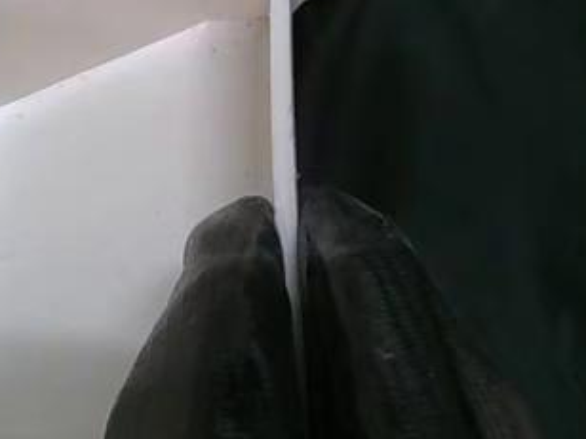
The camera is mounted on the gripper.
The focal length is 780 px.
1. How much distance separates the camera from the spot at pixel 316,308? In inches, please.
2.9
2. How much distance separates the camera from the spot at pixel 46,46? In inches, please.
5.6
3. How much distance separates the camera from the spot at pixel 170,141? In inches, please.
5.4
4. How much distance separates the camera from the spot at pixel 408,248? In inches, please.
3.1
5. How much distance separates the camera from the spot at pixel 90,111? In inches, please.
5.6
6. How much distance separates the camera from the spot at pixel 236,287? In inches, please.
2.8
